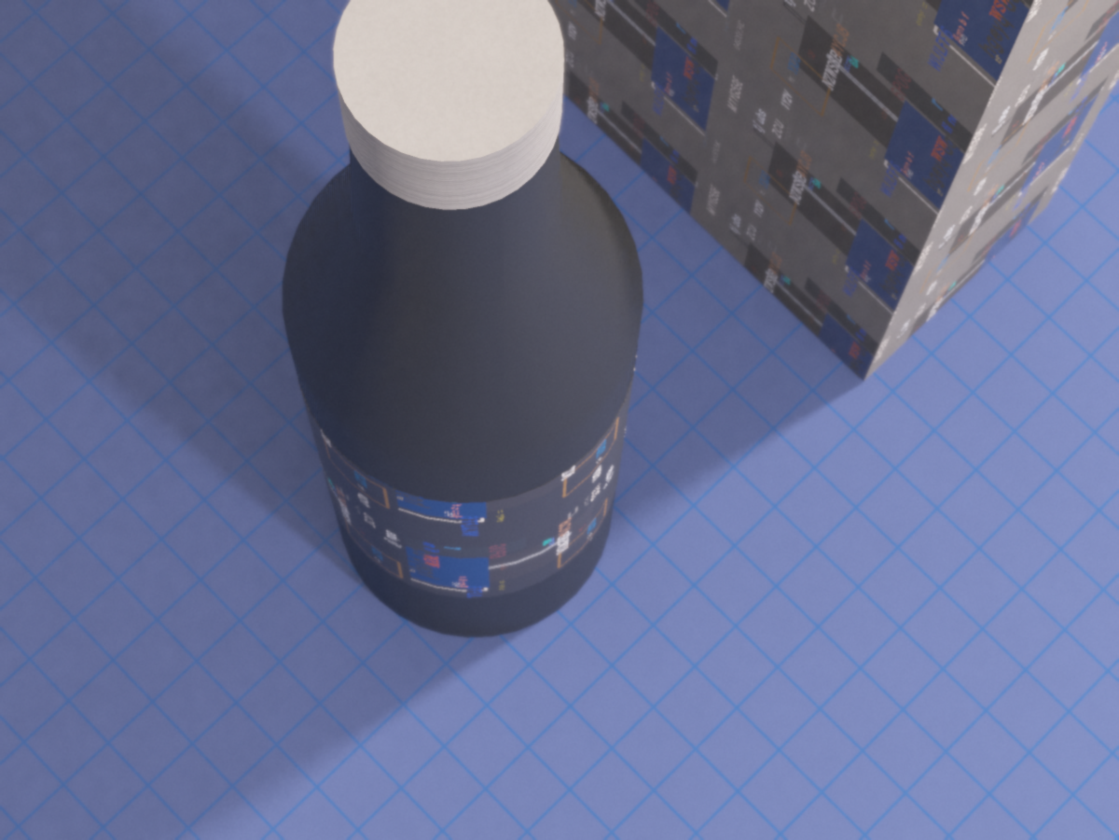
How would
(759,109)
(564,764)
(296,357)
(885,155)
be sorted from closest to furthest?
(296,357), (885,155), (759,109), (564,764)

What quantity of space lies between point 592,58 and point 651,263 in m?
0.050

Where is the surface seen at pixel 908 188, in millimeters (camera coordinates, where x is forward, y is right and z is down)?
(460, 64, -43)

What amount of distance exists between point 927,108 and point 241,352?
0.188 metres

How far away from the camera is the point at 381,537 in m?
0.471

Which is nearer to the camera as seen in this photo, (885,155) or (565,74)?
(885,155)

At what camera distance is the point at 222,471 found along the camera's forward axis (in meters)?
0.548

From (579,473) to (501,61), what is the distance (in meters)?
0.127

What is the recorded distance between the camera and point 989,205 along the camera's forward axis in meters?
0.499

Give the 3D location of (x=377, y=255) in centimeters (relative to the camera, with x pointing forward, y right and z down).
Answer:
(36.8, -2.7, -2.4)

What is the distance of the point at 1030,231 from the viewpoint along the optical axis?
22.34 inches

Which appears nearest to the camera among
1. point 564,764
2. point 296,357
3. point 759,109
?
point 296,357

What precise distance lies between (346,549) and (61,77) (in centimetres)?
13.1

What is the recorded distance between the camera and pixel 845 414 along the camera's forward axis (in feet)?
1.819

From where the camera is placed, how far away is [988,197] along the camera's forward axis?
48.9 centimetres

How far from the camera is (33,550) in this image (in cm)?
54.3

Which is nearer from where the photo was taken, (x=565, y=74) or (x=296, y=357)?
(x=296, y=357)

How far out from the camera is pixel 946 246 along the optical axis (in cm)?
49.6

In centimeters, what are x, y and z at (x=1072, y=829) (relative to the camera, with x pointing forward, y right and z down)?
(52.9, 10.8, 8.6)

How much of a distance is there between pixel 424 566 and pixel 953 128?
0.433ft

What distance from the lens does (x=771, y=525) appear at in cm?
54.7

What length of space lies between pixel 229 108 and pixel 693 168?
11.0cm

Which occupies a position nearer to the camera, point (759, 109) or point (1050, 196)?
point (759, 109)
